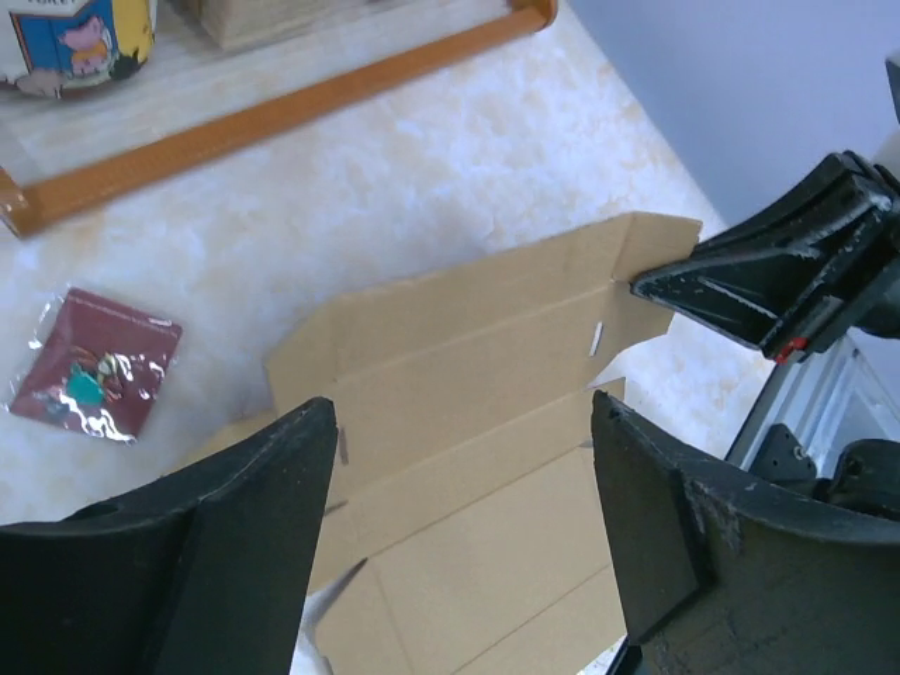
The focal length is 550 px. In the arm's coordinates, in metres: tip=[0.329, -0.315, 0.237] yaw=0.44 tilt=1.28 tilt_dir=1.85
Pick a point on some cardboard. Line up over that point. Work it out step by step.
Cardboard: at (454, 371)
Spot straight below the gripper: (295, 485)
Gap right in the picture ≈ 0.059 m
Gap up in the picture ≈ 0.053 m
Picture right, in the arm's axes = (cos(yaw), sin(yaw)) = (cos(0.44), sin(0.44)) = (0.905, 0.426)
Picture up, in the arm's axes = (-sin(yaw), cos(yaw)) = (-0.426, 0.905)
Move = gap right · picture right + gap up · picture up = 0.059 · (0.905, 0.426) + 0.053 · (-0.426, 0.905) = (0.031, 0.073) m
Target = tip + move = (0.329, -0.315) + (0.031, 0.073) = (0.360, -0.242) m
Distance to move = √(0.031² + 0.073²) = 0.079 m
Already lined up (within 0.02 m)? 0.079 ≥ 0.02, so no
